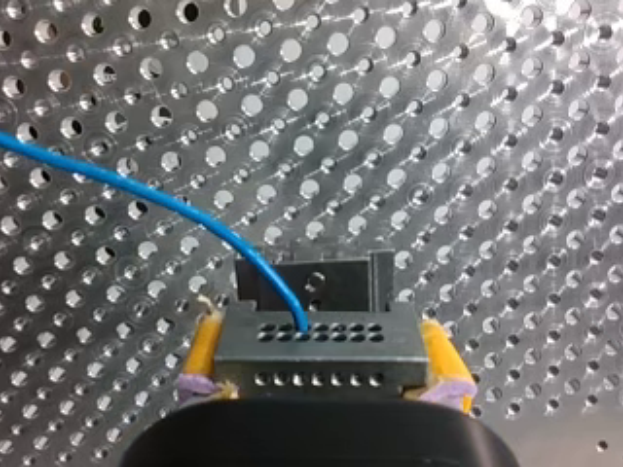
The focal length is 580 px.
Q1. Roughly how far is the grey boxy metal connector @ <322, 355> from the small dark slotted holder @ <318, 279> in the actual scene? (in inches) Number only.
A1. 1.4

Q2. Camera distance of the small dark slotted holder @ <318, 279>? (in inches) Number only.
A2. 5.9

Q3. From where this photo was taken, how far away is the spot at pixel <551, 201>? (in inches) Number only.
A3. 10.3

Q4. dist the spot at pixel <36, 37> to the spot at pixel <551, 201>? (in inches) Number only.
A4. 9.0

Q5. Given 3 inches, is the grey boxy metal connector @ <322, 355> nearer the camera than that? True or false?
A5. False.

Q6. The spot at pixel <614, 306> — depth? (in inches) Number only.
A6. 11.0

